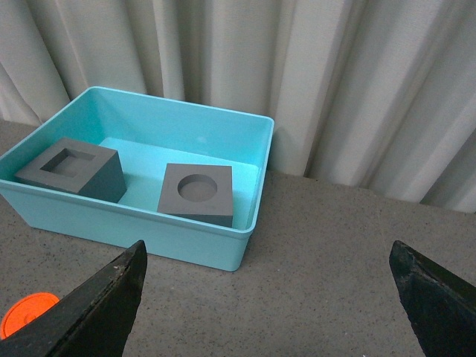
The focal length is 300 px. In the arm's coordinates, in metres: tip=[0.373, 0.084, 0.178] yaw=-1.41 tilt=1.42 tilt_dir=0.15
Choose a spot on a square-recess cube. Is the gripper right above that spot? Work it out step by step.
Square-recess cube: at (73, 166)
Spot straight below the gripper: below the picture
Gap right in the picture ≈ -0.222 m
Gap up in the picture ≈ 0.258 m
Picture right, in the arm's axes = (cos(yaw), sin(yaw)) = (cos(-1.41), sin(-1.41)) = (0.160, -0.987)
Picture up, in the arm's axes = (-sin(yaw), cos(yaw)) = (0.987, 0.160)
Move = gap right × picture right + gap up × picture up = -0.222 × (0.160, -0.987) + 0.258 × (0.987, 0.160) = (0.219, 0.260) m
Target = tip + move = (0.373, 0.084) + (0.219, 0.260) = (0.592, 0.344) m
Length of the move = √(0.219² + 0.260²) = 0.340 m
Lined up (within 0.02 m)? 0.340 ≥ 0.02, so no
